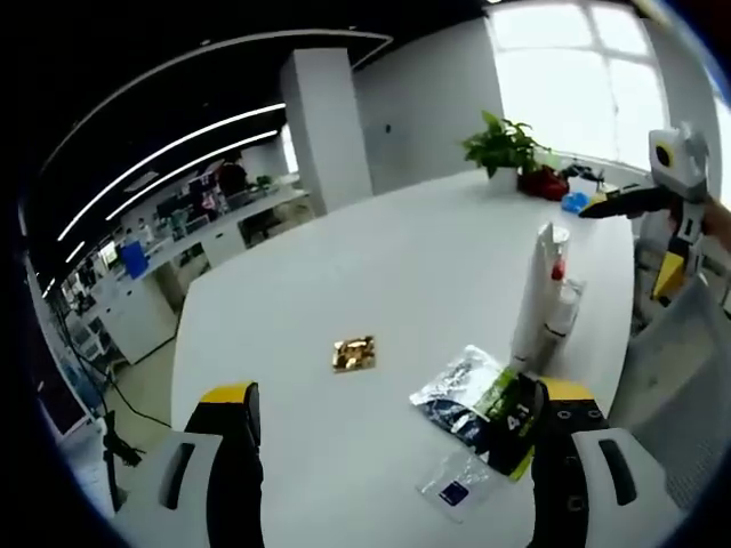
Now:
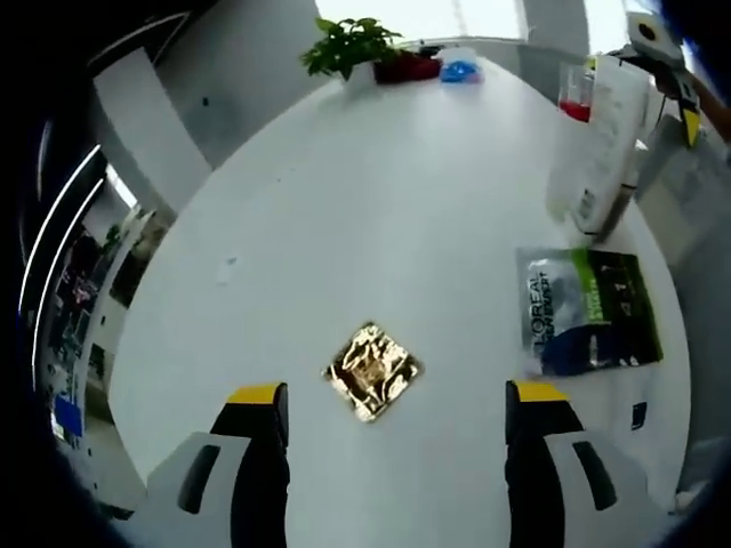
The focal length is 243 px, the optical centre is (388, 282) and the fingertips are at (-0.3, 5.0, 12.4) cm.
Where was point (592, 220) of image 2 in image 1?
[515, 346]
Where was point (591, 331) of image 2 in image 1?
[466, 413]
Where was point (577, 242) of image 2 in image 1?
[512, 362]
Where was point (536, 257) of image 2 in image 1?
[477, 355]
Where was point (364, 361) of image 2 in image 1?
[357, 347]
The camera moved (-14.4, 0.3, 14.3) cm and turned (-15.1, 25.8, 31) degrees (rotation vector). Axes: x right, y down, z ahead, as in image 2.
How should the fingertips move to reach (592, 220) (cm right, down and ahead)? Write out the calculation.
Same point in image 1: (515, 346)
Lens distortion: too large to triangulate
Estimated depth ≈ 14.6 cm
Right of the camera ≈ 17.2 cm
Down from the camera ≈ -5.2 cm
From the fingertips = (right, down, depth) − fingertips = (17.2, -5.2, 14.6) − (-0.3, 5.0, 12.4) = (17.5, -10.2, 2.2) cm
If I closed now, would that point be between the fingertips? no
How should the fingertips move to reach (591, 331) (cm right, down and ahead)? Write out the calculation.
Same point in image 1: (466, 413)
Lens distortion: too large to triangulate
Estimated depth ≈ 14.5 cm
Right of the camera ≈ 16.7 cm
Down from the camera ≈ 4.1 cm
From the fingertips = (right, down, depth) − fingertips = (16.7, 4.1, 14.5) − (-0.3, 5.0, 12.4) = (17.0, -0.9, 2.1) cm
If I closed now, would that point be between the fingertips? no
